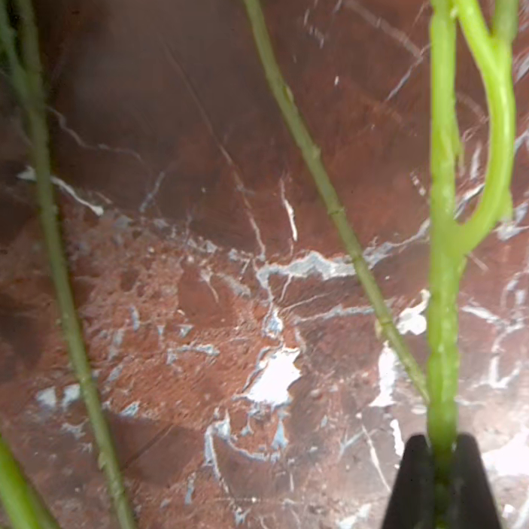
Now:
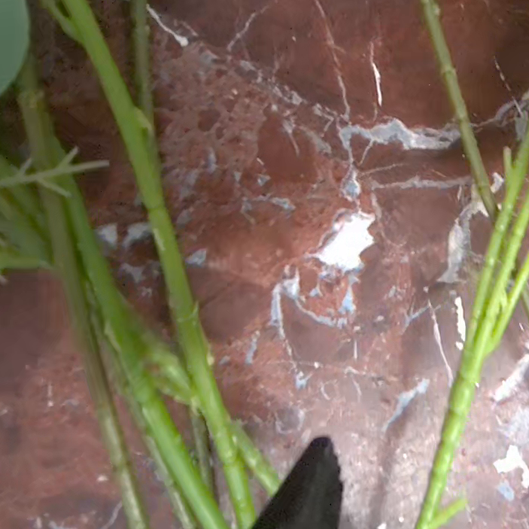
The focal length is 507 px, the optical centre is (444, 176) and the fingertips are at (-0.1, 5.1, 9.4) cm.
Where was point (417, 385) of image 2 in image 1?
[357, 510]
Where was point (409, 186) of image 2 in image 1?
[333, 315]
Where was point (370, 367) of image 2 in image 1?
[308, 497]
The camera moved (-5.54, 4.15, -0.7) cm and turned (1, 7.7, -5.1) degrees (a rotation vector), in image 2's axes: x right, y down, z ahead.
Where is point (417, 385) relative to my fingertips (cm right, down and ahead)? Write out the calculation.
In image 1: (357, 510)
Lens distortion: small
Without the rotation = (357, 510) rotated by (-1, -7.7, 5.1) degrees = (252, 523)
Disparity in x = 252 - 417 = -165 px
Pixels from centre = 252 - 444 = -192 px
Depth = (focal length * move right - pixels from centre * move ahead) / disparity = (507 * (-5.54) - (-192) * (-0.7)) / (-165) = (-2808.78 - 134.4) / (-165) = -2943.18 / (-165) = 17.8 cm
Right of the camera ≈ -1.0 cm
Down from the camera ≈ 6.8 cm
Offset = (right, down, depth) - fingertips = (-1.0, 6.8, 17.8) - (-0.1, 5.1, 9.4) = (-0.9, 1.7, 8.4) cm
Is that point where the fingertips would close? no
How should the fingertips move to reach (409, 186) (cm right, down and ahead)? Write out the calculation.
In image 1: (333, 315)
Lens distortion: small
Without the rotation = (333, 315) rotated by (-1, -7.7, 5.1) degrees = (245, 317)
Disparity in x = 245 - 409 = -164 px
Pixels from centre = 245 - 444 = -199 px
Depth = (focal length * move right - pixels from centre * move ahead) / disparity = (507 * (-5.54) - (-199) * (-0.7)) / (-164) = (-2808.78 - 139.3) / (-164) = -2948.08 / (-164) = 18.0 cm
Right of the camera = (x - centre x) * depth / focal length = (409 - 444) * 18.0 / 507 = -1.2 cm
Down from the camera = (y - centre y) * depth / focal length = (186 - 176) * 18.0 / 507 = 0.4 cm
Offset = (right, down, depth) - fingertips = (-1.2, 0.4, 18.0) - (-0.1, 5.1, 9.4) = (-1.1, -4.7, 8.6) cm
Is that point where the fingertips would close? no
